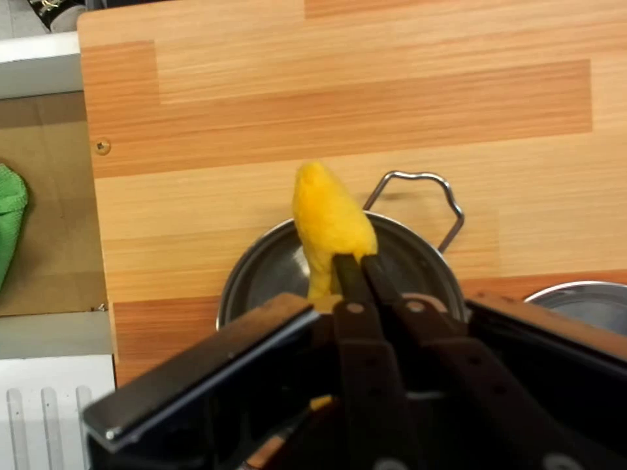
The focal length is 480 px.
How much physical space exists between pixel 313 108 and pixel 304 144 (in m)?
0.017

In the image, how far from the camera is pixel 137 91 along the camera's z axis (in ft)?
0.736

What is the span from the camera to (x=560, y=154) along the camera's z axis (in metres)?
0.220

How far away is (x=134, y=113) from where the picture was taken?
0.225 m

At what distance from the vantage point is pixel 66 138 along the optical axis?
1.042 feet

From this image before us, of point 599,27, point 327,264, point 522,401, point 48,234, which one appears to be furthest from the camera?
point 48,234

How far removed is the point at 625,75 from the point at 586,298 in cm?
9.8

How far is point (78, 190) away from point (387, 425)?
12.33 inches

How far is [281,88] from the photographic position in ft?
0.728

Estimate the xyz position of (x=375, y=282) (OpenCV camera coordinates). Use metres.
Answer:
(0.019, 0.014, 0.147)

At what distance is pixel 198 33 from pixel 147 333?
14.7 centimetres

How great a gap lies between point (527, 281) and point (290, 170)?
0.392ft

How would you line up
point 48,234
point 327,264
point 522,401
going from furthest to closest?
point 48,234, point 327,264, point 522,401

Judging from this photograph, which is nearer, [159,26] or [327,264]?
[327,264]

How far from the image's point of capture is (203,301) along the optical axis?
0.231 meters

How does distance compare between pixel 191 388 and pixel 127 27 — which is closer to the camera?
pixel 191 388

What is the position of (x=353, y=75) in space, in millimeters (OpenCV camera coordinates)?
(18, -73, 220)

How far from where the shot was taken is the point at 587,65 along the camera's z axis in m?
0.217

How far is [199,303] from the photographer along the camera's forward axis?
0.231m

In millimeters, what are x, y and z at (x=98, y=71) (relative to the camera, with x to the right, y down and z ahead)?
(-104, -79, 225)

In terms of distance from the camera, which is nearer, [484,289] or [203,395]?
[203,395]

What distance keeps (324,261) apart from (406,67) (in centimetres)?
10.4

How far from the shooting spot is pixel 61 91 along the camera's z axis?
11.99 inches
